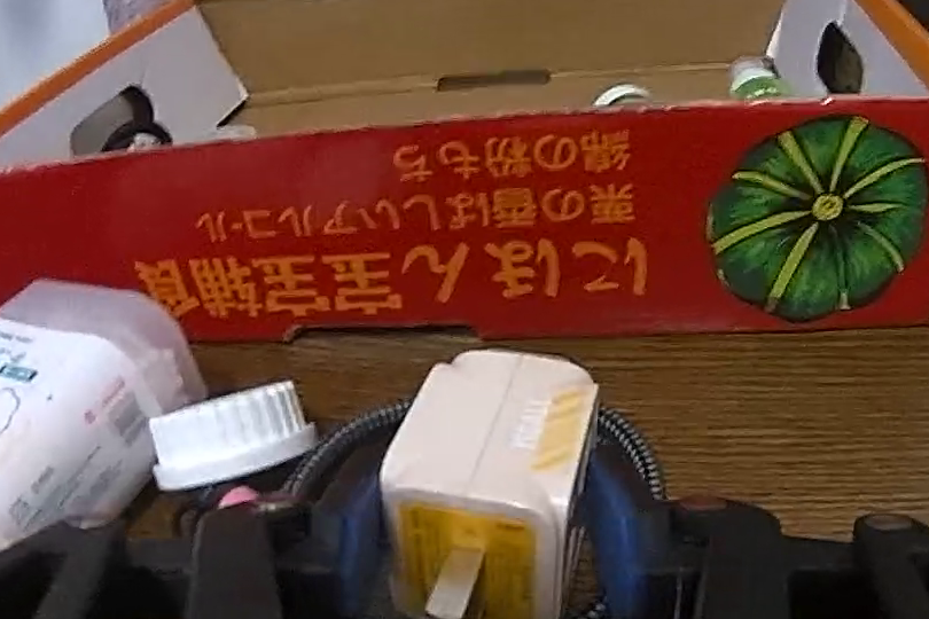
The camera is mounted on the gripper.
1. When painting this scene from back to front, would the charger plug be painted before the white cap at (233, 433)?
no
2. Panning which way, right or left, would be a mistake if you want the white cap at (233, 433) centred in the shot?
right
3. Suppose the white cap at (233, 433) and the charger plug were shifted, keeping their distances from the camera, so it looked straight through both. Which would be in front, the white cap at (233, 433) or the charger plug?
the charger plug
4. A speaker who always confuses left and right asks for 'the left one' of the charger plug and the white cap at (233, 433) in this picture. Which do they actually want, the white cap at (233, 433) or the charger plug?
the charger plug
